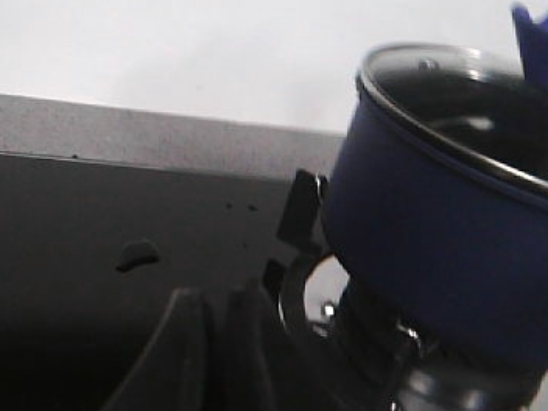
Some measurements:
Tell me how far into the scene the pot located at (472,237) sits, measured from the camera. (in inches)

About 12.3 inches from the camera.

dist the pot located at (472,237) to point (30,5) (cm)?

Roughly 36.3 centimeters in a straight line.

